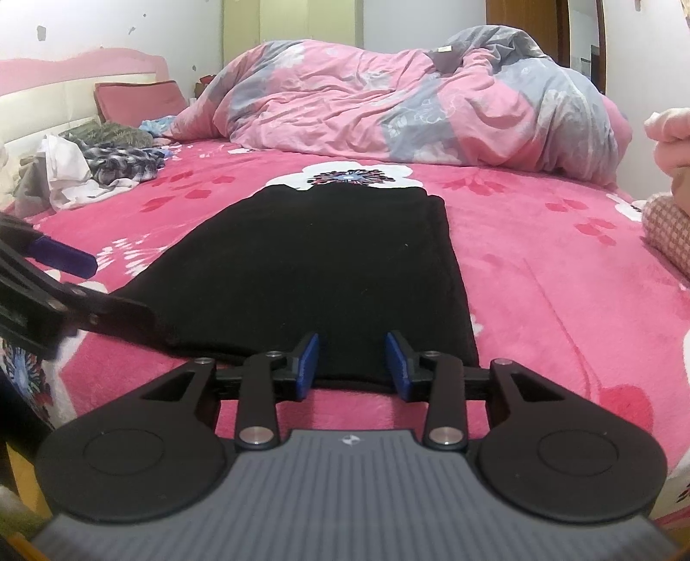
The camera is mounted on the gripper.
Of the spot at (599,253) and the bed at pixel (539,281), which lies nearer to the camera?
The bed at pixel (539,281).
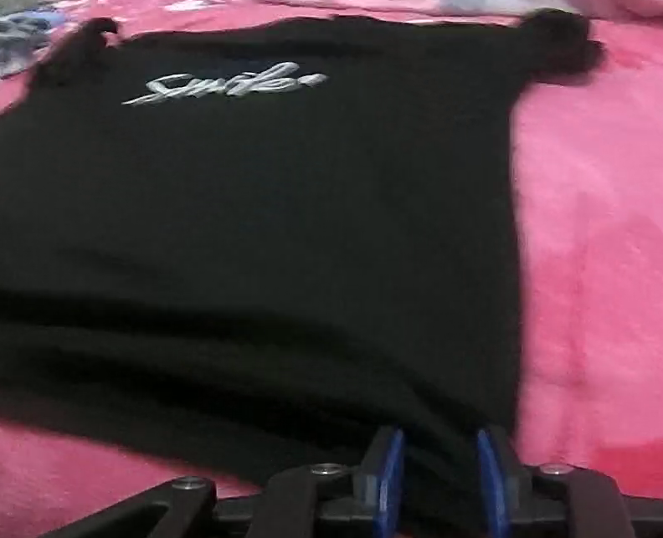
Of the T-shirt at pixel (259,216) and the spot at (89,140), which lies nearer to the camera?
The T-shirt at pixel (259,216).
